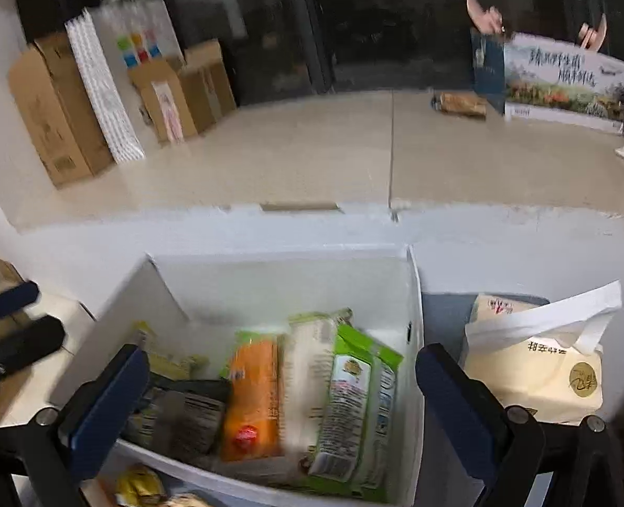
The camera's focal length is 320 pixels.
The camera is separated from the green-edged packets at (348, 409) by 0.24 m.
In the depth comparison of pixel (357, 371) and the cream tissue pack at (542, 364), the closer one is the cream tissue pack at (542, 364).
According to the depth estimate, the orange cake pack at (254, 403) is 0.26 m from the camera.
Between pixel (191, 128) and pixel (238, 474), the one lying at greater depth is pixel (191, 128).
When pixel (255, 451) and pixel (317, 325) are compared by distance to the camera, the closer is pixel (255, 451).
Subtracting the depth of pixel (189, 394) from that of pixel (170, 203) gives 0.16 m.
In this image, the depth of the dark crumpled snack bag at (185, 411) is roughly 0.24 m.
